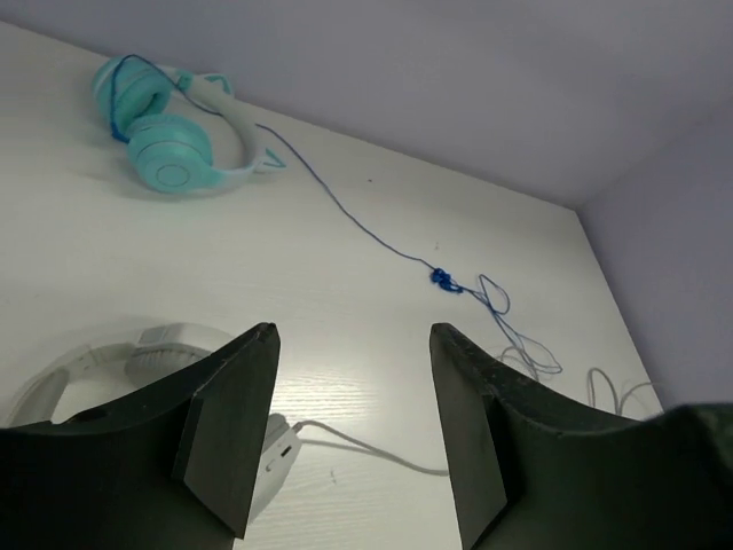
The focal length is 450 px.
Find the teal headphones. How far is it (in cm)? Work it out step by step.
Pixel: (168, 148)
Opposite edges: (134, 55), (223, 187)
Apparent span = sqrt((223 - 134)^2 + (187 - 55)^2) = 159 px
Physical span: about 16.8 cm
Distance from the camera = focal length * physical span / apparent span = 450 * 16.8 / 159 = 47.5 cm
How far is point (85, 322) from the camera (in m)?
0.399
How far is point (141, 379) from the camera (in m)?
0.351
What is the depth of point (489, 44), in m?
0.629
